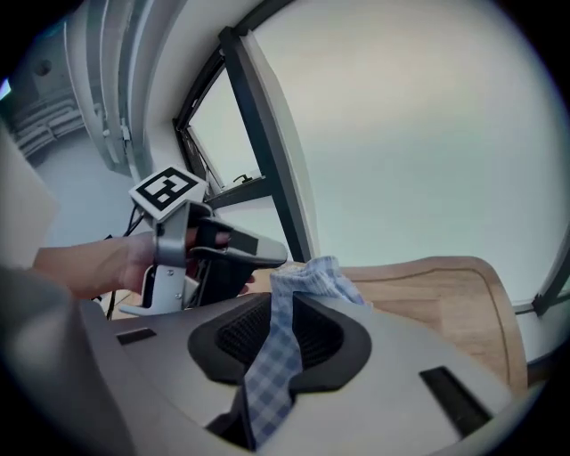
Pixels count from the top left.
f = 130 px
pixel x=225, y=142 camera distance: 844 mm
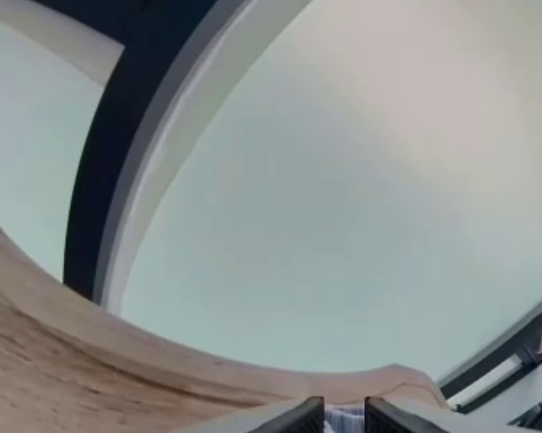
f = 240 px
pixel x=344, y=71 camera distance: 419 mm
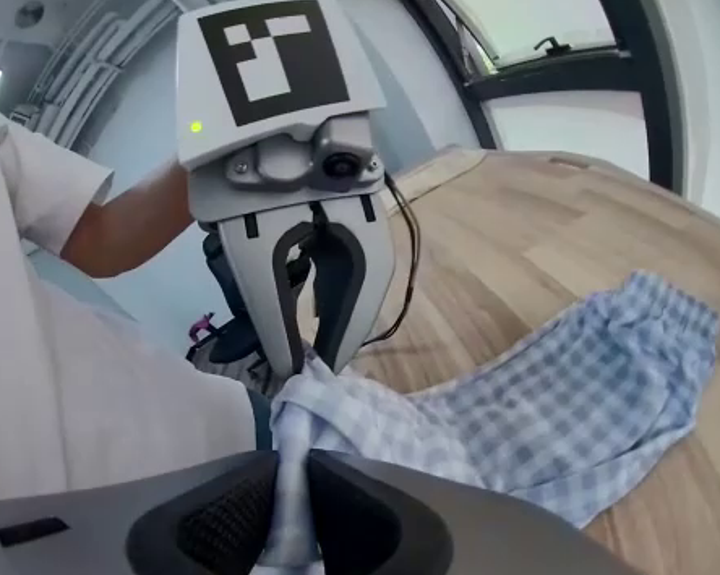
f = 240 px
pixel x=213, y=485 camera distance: 49 mm
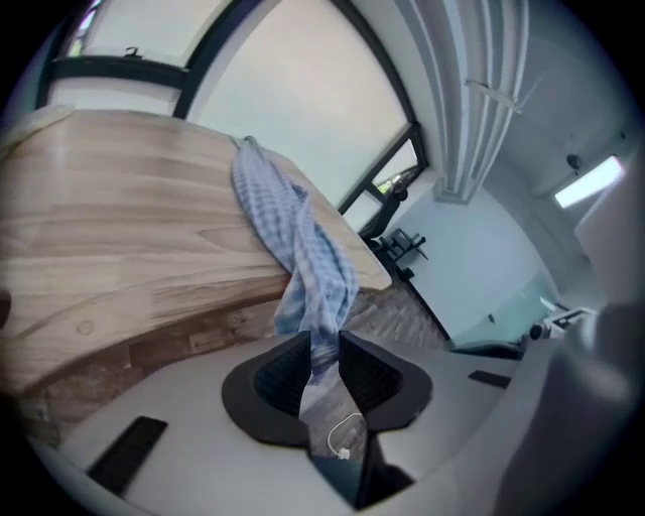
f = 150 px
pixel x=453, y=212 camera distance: 2323 mm
